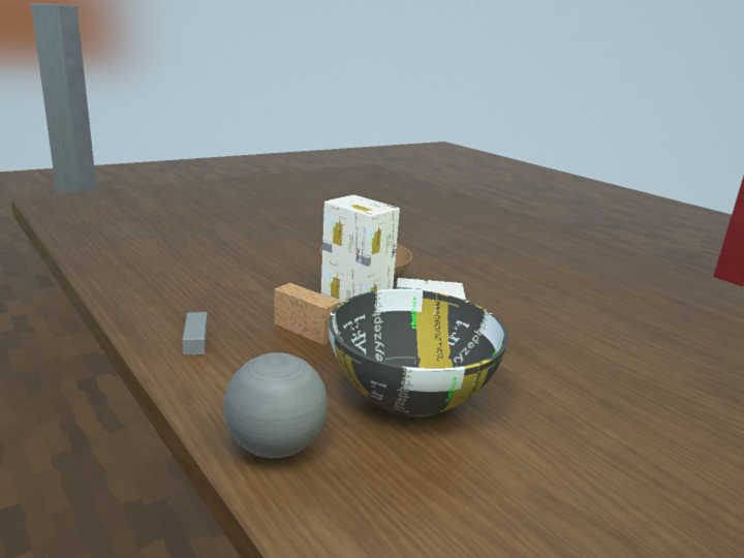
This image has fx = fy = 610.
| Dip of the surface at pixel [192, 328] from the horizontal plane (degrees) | 0 |
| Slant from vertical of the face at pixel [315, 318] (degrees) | 0 |
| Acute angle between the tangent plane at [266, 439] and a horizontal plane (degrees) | 85 |
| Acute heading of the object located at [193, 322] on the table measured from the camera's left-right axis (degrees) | 79 |
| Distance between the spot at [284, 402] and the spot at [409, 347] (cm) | 16.5 |
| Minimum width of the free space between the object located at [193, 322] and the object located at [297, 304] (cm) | 6.1 |
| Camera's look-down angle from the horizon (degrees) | 22 |
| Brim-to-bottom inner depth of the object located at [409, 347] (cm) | 6.2 |
